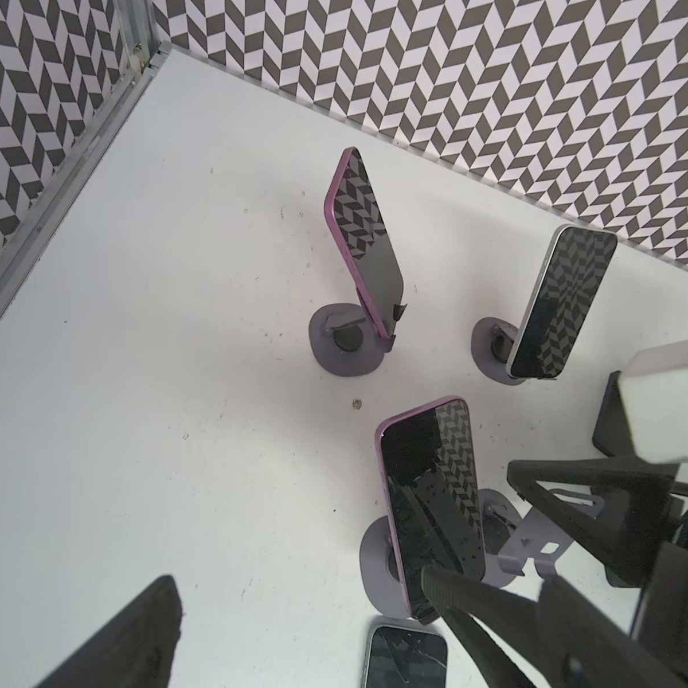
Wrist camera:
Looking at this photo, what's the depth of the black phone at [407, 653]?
32.9 cm from the camera.
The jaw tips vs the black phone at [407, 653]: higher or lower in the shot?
In the shot, the jaw tips appear higher than the black phone at [407, 653].
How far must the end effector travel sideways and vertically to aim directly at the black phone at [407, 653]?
Jog 5.3 cm right and 26.3 cm down.
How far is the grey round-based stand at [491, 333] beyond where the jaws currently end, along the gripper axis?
The grey round-based stand at [491, 333]: 38.2 cm.
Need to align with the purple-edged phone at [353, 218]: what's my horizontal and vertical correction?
About 0.9 cm right and 5.0 cm up.
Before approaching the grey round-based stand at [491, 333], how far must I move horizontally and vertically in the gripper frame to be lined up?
Shift 18.3 cm right and 9.0 cm down.
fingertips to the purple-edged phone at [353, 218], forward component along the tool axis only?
Something like 26.0 cm.
